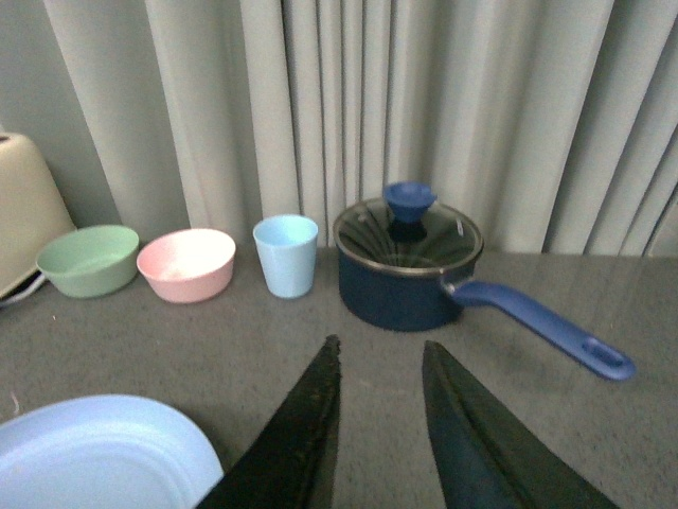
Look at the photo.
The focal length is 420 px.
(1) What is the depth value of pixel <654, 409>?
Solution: The camera is 38.3 centimetres from pixel <654, 409>.
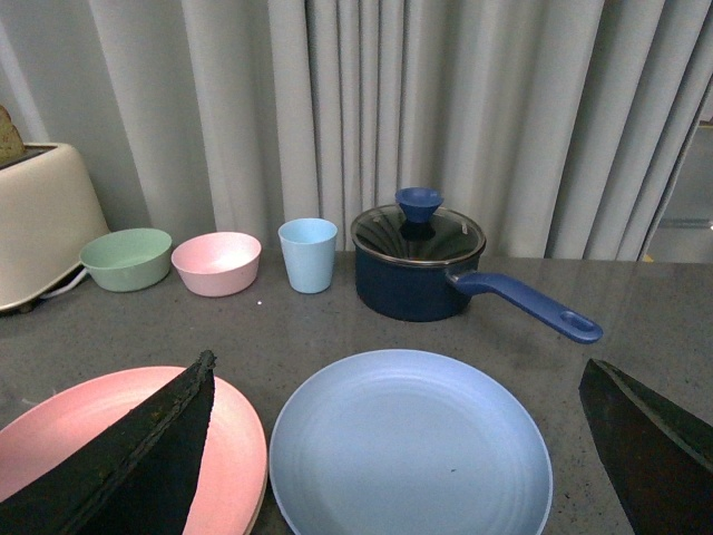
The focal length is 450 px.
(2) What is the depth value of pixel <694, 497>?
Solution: The camera is 7.0 centimetres from pixel <694, 497>.
